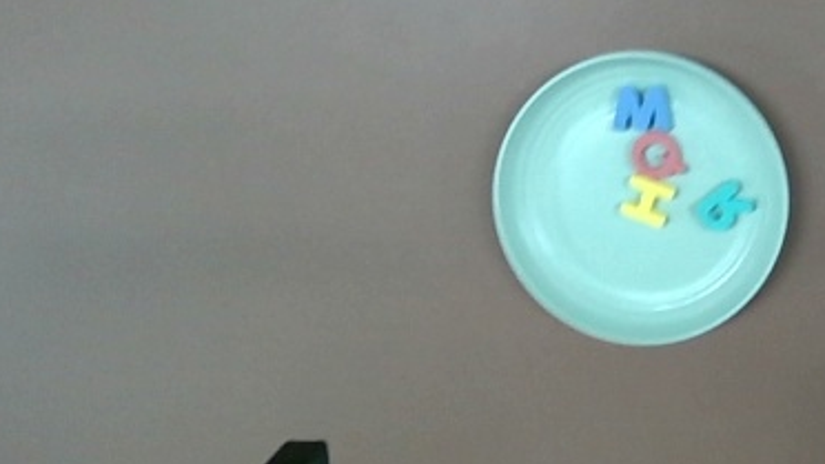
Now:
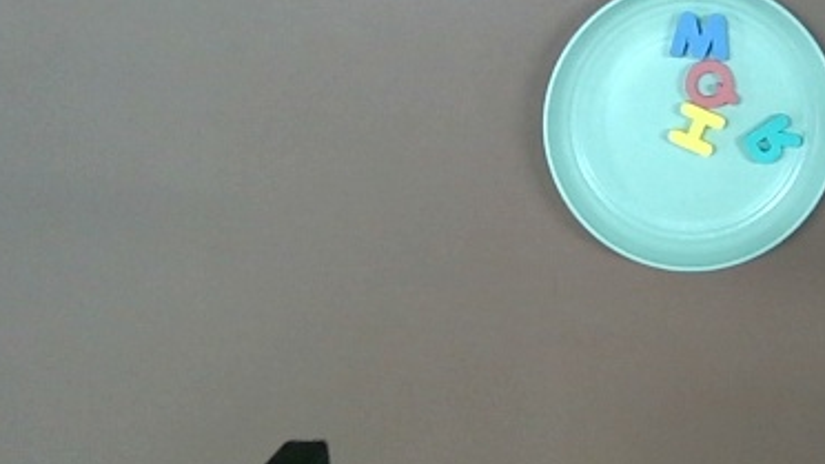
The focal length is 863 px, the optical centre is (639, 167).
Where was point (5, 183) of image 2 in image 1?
[31, 285]
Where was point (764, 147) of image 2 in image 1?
[716, 215]
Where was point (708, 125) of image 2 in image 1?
[658, 196]
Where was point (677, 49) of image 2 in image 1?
[620, 123]
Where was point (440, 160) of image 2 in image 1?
[407, 244]
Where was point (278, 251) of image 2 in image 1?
[268, 338]
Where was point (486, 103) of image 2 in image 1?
[445, 186]
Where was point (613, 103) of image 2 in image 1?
[564, 179]
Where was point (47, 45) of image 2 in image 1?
[57, 158]
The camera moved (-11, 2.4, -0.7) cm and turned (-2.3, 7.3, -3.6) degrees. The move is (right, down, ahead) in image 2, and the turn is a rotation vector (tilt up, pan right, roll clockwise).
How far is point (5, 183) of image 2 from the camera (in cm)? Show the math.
Match in image 1: (31, 285)
Lens distortion: small
Without the rotation = (31, 285) rotated by (2.3, -7.3, 3.6) degrees = (-154, 215)
Shift in x = -154 − 5 = -159 px
Pixels from centre = -154 − 639 = -793 px
Depth = (focal length × move right − pixels from centre × move ahead) / shift = (863 × (-11) − (-793) × (-0.7)) / (-159) = (-9493 − 555.1) / (-159) = -10048.1 / (-159) = 63.2 cm
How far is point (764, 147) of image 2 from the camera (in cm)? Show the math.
Match in image 1: (716, 215)
Lens distortion: small
Without the rotation = (716, 215) rotated by (2.3, -7.3, 3.6) degrees = (604, 181)
Shift in x = 604 − 764 = -160 px
Pixels from centre = 604 − 639 = -35 px
Depth = (focal length × move right − pixels from centre × move ahead) / shift = (863 × (-11) − (-35) × (-0.7)) / (-160) = (-9493 − 24.5) / (-160) = -9517.5 / (-160) = 59.5 cm
